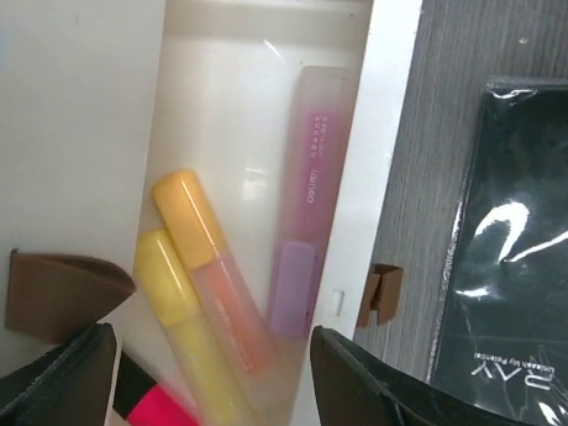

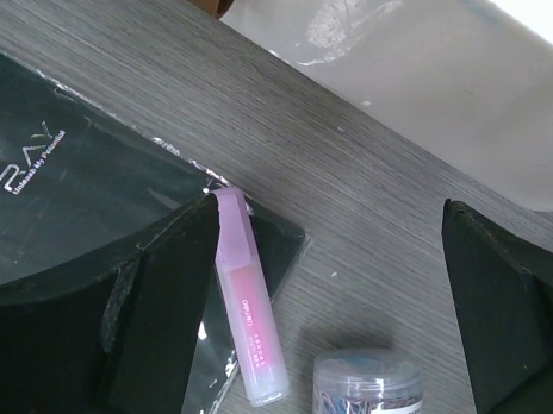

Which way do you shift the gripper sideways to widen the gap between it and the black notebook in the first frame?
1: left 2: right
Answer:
1: left
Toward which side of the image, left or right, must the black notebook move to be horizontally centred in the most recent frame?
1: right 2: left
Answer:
1: right
